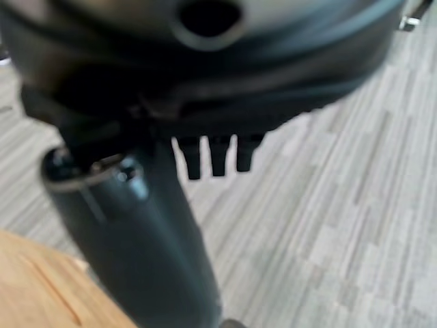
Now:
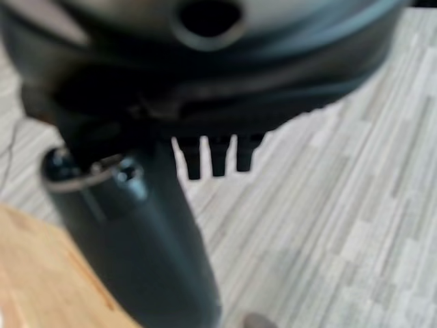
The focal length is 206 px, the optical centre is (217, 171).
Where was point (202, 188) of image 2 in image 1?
hidden
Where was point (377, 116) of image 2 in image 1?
[342, 129]
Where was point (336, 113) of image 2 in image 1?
[305, 124]
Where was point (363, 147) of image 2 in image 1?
[330, 157]
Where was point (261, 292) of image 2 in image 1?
[234, 299]
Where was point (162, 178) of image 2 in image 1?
on the gripper
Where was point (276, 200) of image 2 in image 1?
[250, 207]
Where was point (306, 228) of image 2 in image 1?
[278, 234]
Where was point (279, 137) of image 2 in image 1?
hidden
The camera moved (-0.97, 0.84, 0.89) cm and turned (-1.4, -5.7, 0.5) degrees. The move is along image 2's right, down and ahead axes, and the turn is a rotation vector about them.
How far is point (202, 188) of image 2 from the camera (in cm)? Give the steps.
Same point in image 1: hidden, so can't triangulate
Depth by eye ~ 77.9 cm
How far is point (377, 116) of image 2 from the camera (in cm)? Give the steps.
Same point in image 1: (342, 129)
Lens distortion: small
Corrected for the turn = (342, 129) rotated by (1.4, 5.7, -0.5) degrees = (372, 119)
Parallax in x = 372 - 377 = -5 px, too small to triangulate
Depth by eye ~ 71.9 cm
